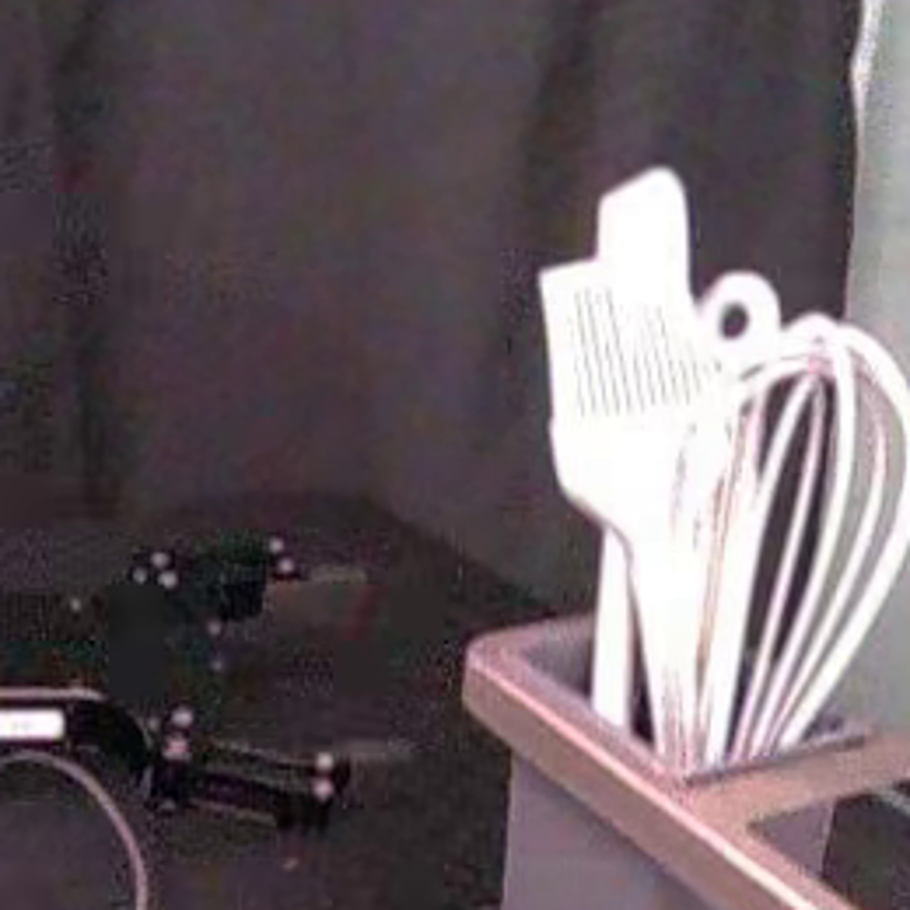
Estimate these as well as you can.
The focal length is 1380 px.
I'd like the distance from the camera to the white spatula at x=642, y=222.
about 0.306 m
